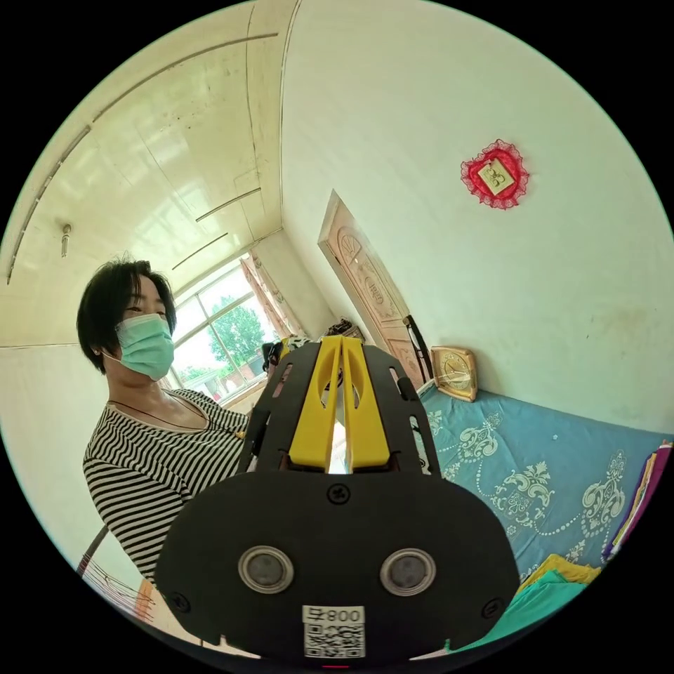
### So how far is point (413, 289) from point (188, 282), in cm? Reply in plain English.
distance from point (413, 289) to point (188, 282) is roughly 464.4 cm

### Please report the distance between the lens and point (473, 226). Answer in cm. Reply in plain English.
Looking through the camera, point (473, 226) is about 69.2 cm away.

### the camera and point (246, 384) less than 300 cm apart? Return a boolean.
false

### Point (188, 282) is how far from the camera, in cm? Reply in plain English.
Along the camera's viewing axis, point (188, 282) is 357.5 cm out.

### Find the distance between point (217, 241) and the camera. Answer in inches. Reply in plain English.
The z-distance from the camera to point (217, 241) is 120.9 in.

